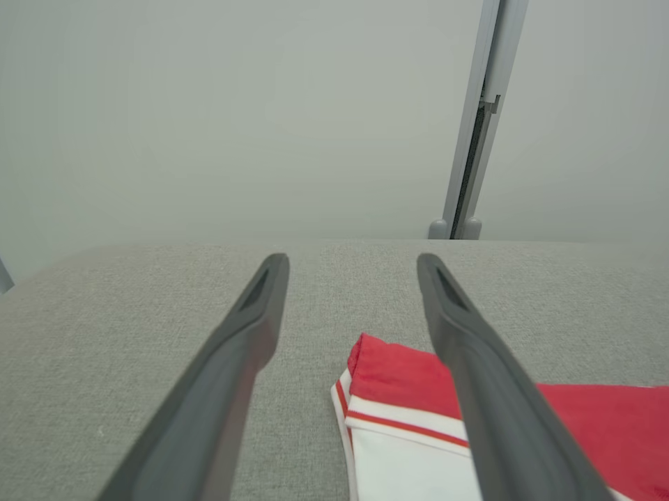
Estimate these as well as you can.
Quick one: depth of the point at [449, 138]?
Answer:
Approx. 26.6 in
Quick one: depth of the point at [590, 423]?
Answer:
Approx. 7.5 in
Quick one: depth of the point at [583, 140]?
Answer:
Approx. 26.5 in
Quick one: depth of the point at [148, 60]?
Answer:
Approx. 24.5 in
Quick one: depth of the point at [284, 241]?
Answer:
Approx. 17.6 in
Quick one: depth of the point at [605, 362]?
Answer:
Approx. 9.3 in
